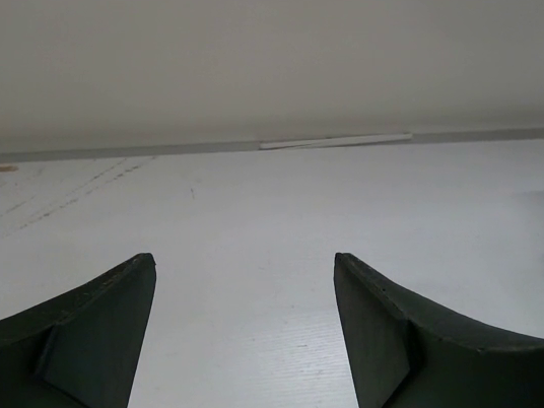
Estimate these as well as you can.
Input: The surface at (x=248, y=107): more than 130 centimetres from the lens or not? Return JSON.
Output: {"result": false}
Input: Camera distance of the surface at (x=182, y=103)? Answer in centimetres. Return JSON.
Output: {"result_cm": 50.9}
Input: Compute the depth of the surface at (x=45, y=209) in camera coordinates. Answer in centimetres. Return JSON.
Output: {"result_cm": 46.9}
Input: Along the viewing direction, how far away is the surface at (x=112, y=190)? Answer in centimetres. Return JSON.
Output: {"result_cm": 49.7}
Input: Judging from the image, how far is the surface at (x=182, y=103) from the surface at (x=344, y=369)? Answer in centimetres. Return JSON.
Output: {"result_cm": 37.0}
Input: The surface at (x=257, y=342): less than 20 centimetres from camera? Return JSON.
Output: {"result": false}
